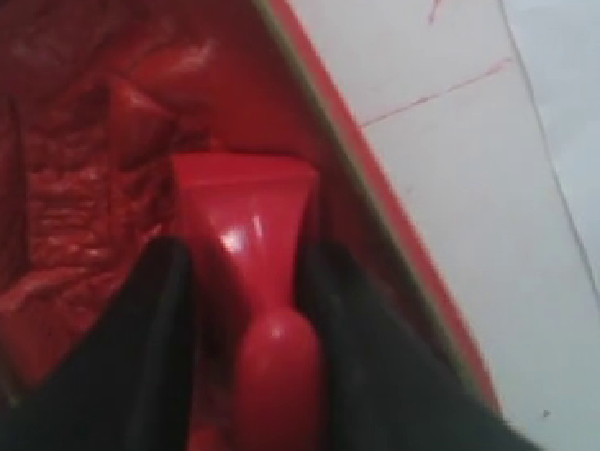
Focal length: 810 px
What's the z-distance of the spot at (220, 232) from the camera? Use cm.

around 10.9 centimetres

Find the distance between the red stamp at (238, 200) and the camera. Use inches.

around 4.4 inches

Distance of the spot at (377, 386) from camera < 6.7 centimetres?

no

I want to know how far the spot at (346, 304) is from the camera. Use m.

around 0.106 metres

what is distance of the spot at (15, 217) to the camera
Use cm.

around 14.8 centimetres

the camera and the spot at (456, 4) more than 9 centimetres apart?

yes

